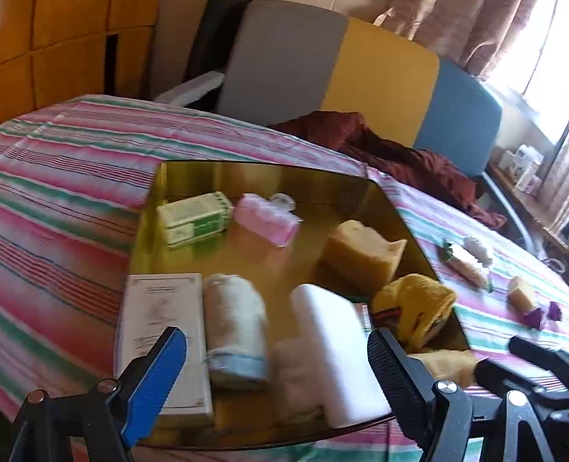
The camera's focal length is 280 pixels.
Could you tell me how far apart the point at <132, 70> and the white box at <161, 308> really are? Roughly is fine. Close to 1274 mm.
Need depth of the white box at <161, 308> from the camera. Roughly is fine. About 153 mm.
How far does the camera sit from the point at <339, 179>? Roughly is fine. 344 mm.
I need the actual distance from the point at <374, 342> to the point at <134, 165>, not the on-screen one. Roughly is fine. My estimate is 375 mm.
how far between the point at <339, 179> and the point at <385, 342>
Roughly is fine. Around 272 mm.
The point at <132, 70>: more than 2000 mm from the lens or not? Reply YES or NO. NO.
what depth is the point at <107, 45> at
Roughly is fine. Its depth is about 727 mm.
